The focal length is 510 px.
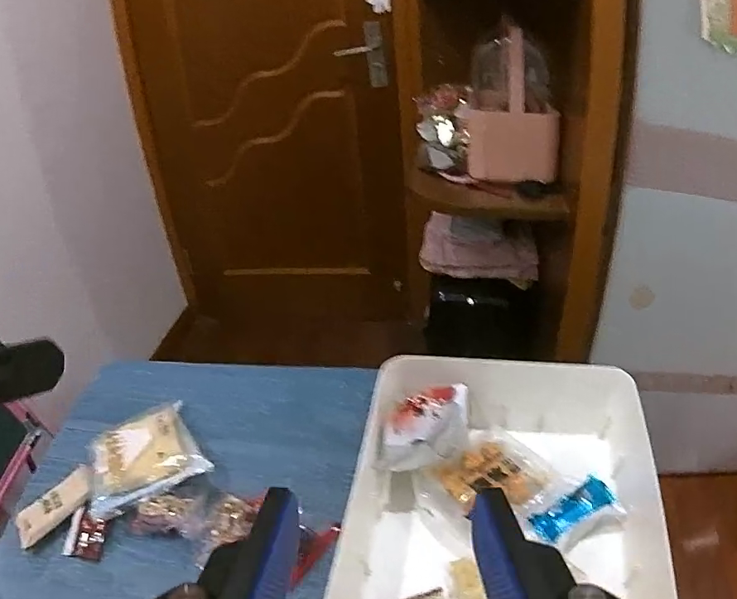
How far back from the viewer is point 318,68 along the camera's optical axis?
4.405 ft

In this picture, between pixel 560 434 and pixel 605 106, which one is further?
pixel 605 106

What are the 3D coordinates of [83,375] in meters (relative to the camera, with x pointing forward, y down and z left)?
(1.282, 0.195, 0.825)

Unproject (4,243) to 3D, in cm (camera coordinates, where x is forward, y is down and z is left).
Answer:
(98.4, -16.5, 87.1)

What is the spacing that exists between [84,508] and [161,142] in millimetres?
1383

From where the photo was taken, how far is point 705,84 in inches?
24.64

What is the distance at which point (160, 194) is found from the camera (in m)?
1.636

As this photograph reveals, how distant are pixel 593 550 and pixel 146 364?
1.947 feet

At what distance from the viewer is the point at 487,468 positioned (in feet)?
1.390

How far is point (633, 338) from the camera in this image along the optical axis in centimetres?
92.6

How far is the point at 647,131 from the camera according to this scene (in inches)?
27.45

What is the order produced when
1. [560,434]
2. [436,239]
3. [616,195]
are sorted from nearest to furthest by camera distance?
[560,434], [616,195], [436,239]

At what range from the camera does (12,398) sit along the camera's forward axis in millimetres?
131

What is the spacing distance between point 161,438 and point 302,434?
0.498ft

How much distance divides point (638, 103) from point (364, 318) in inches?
50.07

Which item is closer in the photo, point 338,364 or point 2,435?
point 2,435

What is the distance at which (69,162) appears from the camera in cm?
119.8

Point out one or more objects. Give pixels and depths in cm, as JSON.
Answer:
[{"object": "bin", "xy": [643, 462], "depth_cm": 36.8}]
